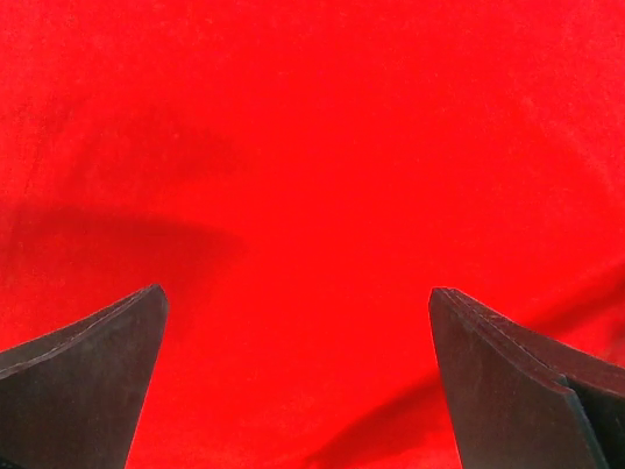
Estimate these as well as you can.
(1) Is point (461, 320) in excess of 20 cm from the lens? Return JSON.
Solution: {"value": false}
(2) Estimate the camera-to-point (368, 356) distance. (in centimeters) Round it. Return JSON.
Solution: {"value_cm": 25}
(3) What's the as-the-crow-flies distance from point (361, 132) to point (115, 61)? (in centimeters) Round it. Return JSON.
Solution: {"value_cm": 10}
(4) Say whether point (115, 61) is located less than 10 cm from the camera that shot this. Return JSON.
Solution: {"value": false}
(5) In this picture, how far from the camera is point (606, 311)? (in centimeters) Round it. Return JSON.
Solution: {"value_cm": 30}
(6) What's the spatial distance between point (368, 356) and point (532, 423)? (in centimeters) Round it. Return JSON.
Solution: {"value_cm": 17}
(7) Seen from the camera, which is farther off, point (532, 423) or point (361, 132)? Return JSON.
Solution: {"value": "point (361, 132)"}
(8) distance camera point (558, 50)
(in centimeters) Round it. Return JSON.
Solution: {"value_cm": 24}
